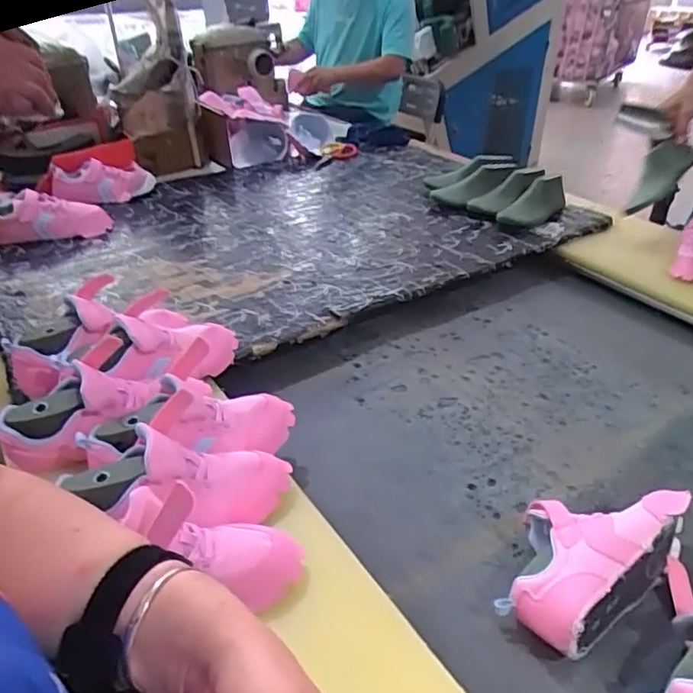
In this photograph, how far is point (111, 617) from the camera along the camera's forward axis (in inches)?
12.86

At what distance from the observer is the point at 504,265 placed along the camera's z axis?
3.670 ft

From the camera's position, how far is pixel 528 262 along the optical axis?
1.142 m

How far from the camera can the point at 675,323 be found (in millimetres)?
1019

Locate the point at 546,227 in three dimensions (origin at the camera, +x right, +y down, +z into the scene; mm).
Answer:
(404, -241, 1180)

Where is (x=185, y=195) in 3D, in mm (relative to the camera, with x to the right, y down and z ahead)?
(-402, -375, 1457)

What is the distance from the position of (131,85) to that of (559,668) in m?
1.679

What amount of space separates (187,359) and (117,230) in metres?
0.725

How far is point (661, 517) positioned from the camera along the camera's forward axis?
1.932 feet

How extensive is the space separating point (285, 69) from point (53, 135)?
45.27 inches

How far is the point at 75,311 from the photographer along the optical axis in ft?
2.571

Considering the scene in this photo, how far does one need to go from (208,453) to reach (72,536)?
29.4 centimetres

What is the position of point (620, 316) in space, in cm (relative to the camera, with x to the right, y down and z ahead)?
(48.8, -5.4, 104.3)

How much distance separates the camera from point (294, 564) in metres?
0.545

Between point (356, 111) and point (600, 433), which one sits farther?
point (356, 111)

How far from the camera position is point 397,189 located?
1.393 m

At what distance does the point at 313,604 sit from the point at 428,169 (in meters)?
1.204

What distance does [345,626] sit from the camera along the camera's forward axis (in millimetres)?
534

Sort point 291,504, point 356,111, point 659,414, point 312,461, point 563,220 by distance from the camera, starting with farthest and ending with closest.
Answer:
point 356,111 → point 563,220 → point 659,414 → point 312,461 → point 291,504

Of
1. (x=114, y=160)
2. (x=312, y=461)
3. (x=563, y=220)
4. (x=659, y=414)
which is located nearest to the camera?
(x=312, y=461)

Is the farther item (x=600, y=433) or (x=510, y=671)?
(x=600, y=433)

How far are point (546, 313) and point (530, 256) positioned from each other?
154 millimetres
